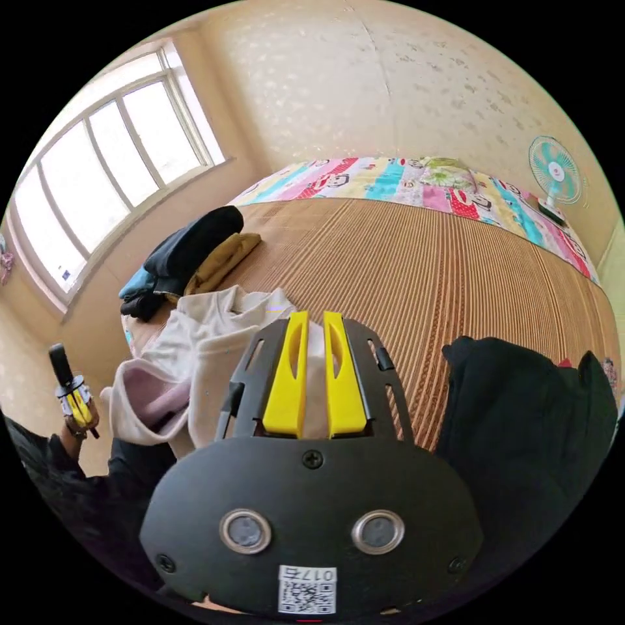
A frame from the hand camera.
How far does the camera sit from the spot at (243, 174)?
1.343 metres
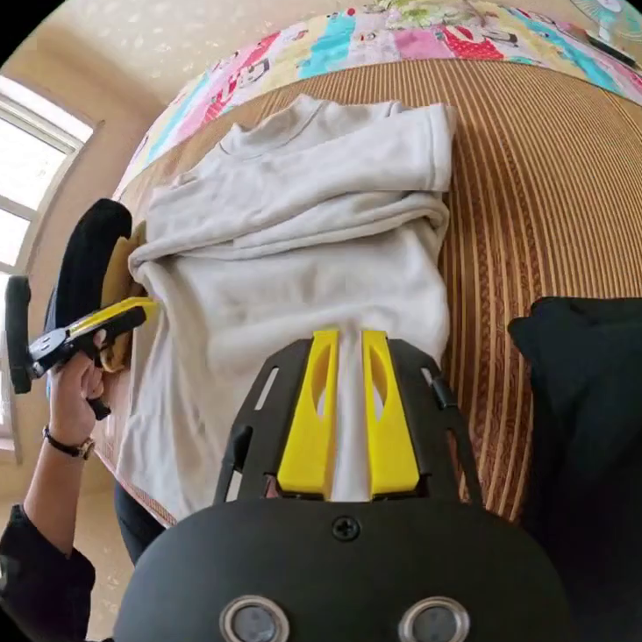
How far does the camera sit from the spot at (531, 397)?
0.157 metres
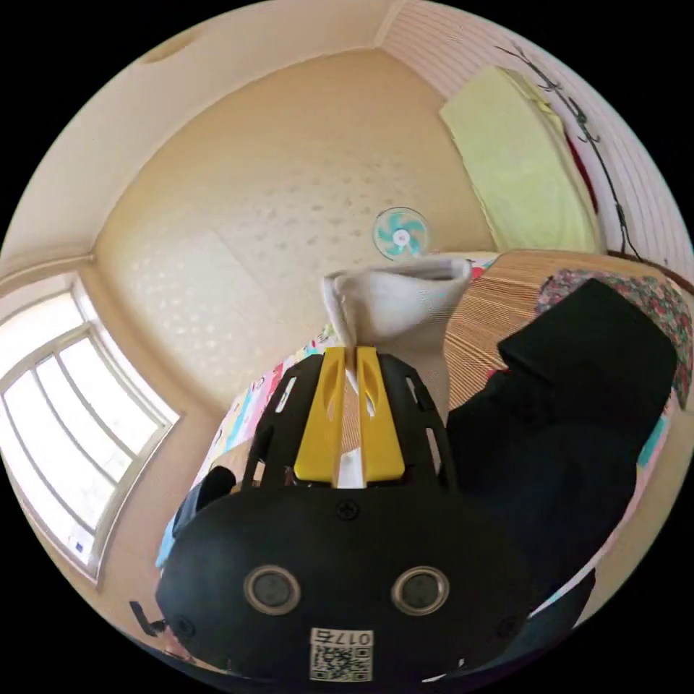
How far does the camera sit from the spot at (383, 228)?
1.186 metres
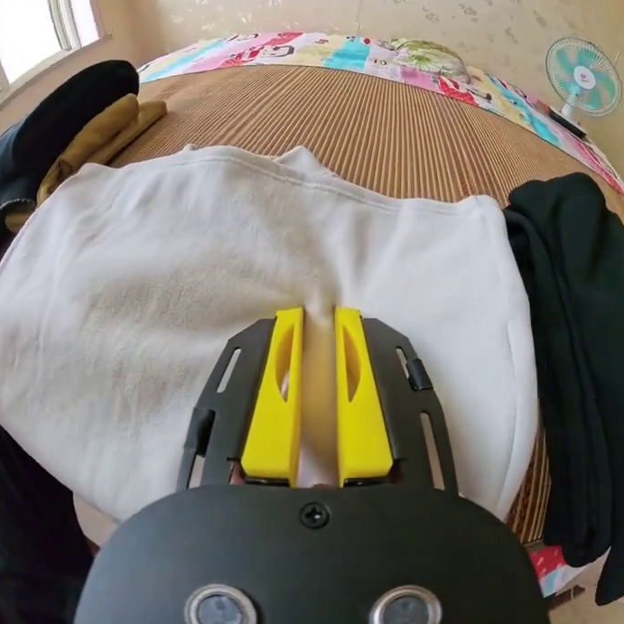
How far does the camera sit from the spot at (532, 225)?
0.190 metres
